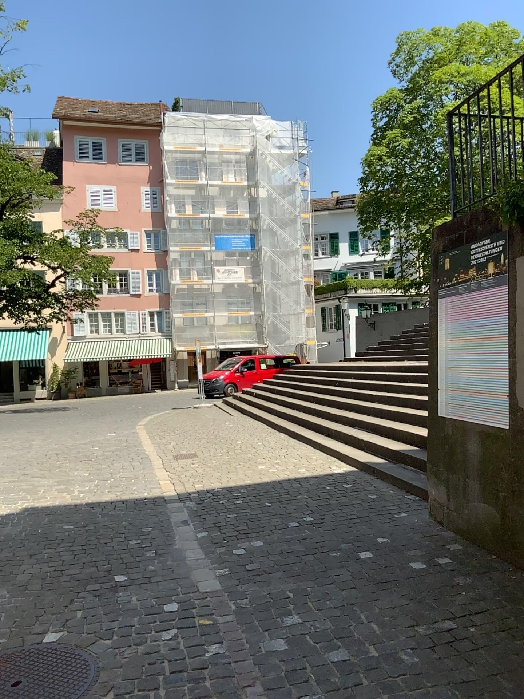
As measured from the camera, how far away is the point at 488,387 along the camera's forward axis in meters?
3.98

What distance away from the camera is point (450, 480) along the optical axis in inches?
176

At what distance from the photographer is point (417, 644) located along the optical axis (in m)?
2.79

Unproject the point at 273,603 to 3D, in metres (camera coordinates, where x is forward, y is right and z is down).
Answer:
(3.34, 0.06, 1.47)

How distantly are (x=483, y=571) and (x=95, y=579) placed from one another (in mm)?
2481

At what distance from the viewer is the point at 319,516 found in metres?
4.97

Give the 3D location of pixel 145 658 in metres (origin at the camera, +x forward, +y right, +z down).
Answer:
(2.80, -0.57, 1.49)

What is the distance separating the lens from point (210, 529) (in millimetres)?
4785

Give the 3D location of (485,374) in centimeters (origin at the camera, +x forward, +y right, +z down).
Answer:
(400, 153, 18)

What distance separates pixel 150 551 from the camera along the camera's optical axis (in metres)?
4.33

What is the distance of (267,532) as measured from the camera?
462 cm

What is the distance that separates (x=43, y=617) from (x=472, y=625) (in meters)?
2.33

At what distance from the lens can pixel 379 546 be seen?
4.15 meters

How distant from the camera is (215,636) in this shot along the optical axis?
2.99 metres
